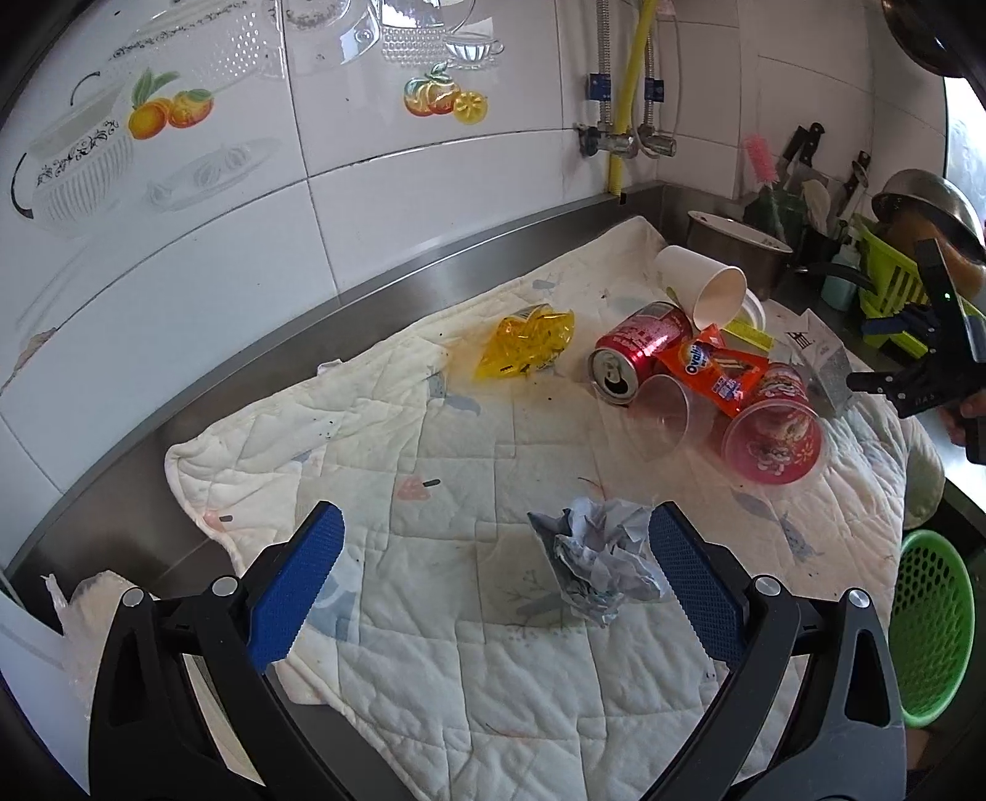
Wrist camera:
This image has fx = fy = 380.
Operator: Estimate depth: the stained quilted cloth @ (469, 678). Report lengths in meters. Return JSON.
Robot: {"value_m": 0.18}
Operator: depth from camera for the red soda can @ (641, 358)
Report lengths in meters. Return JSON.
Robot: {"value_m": 0.30}
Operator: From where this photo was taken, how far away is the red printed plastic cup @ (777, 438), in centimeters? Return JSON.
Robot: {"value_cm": 28}
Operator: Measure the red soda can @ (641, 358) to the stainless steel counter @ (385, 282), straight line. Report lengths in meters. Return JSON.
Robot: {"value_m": 0.23}
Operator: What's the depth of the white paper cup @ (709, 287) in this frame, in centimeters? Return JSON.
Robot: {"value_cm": 31}
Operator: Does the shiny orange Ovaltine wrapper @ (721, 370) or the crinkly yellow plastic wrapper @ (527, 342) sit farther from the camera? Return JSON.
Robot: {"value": "crinkly yellow plastic wrapper"}
